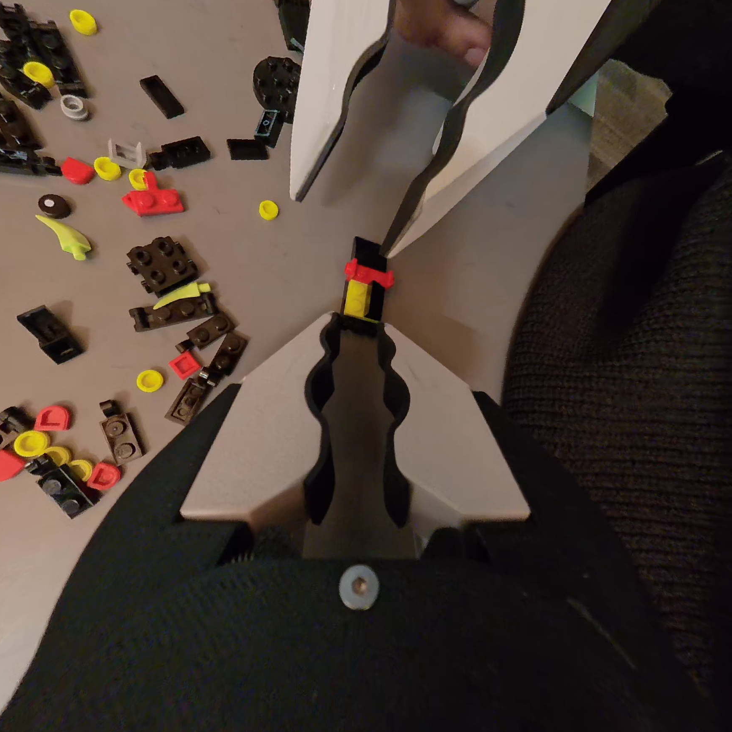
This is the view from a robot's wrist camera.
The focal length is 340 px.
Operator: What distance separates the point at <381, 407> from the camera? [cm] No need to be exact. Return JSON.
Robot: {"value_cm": 16}
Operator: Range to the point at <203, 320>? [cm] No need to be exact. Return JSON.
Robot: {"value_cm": 13}
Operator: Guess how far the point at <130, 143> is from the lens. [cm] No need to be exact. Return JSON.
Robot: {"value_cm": 13}
